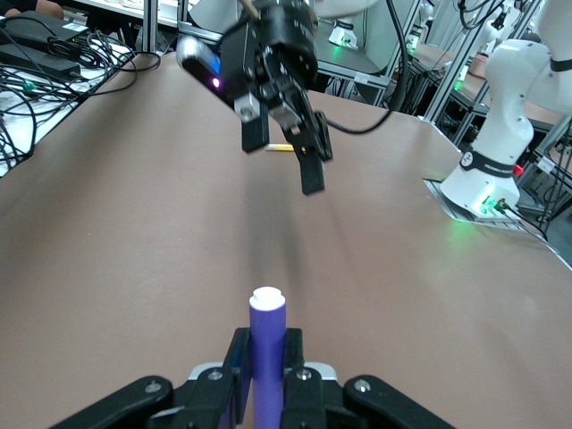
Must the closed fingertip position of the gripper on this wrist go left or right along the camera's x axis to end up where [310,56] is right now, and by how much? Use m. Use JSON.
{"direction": "right", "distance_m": 0.033}

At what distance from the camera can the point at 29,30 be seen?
3.446 ft

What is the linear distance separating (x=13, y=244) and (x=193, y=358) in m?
0.31

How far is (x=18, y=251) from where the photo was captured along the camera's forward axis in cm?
47.2

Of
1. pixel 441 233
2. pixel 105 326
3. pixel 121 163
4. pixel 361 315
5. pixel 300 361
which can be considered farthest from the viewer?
pixel 441 233

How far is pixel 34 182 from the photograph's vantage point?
0.59 metres

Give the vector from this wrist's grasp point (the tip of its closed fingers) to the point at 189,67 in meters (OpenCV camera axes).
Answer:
(-0.089, -0.213, 0.180)

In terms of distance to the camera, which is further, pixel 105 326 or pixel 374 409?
pixel 105 326

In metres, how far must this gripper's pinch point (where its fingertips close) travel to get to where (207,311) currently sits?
0.33

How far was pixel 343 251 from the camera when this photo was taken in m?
0.65

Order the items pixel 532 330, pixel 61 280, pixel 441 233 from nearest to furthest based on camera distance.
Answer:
pixel 61 280 < pixel 532 330 < pixel 441 233

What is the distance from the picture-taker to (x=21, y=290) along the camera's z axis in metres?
0.43

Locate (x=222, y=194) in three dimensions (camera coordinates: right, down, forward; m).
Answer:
(-0.133, -0.049, 0.701)

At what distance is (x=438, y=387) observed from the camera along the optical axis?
473 mm

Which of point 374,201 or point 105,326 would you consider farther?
point 374,201

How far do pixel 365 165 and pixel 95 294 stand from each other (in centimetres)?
75.3

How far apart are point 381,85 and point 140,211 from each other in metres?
1.79

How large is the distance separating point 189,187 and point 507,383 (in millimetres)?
632

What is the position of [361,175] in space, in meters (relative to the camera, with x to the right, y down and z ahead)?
(0.195, -0.115, 0.929)

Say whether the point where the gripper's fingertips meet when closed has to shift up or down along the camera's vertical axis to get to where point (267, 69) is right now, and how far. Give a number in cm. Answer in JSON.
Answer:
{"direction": "up", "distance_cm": 21.0}

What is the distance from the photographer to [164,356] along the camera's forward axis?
410 mm

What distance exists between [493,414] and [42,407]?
53.9 centimetres

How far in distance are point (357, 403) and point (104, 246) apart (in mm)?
512

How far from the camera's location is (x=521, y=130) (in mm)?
796

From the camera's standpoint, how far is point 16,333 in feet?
1.27

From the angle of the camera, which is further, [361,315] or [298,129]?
[361,315]

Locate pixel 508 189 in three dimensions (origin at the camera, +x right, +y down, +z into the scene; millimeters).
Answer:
(555, -72, 869)
